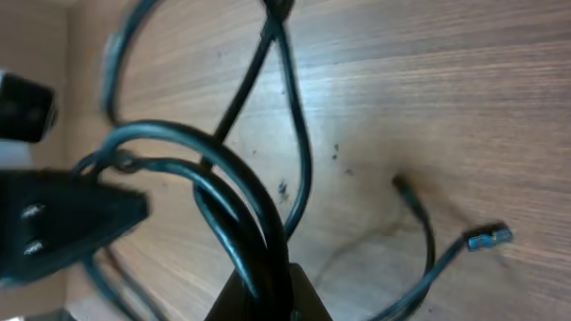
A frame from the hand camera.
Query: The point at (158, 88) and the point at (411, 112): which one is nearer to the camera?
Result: The point at (411, 112)
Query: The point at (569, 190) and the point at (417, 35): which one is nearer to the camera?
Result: The point at (569, 190)
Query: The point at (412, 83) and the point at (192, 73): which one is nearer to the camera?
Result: The point at (412, 83)
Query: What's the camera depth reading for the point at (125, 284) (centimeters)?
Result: 60.9 cm
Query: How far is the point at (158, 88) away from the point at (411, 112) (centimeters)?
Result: 41.3 cm
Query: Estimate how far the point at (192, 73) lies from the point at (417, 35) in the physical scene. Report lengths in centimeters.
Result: 31.7 cm
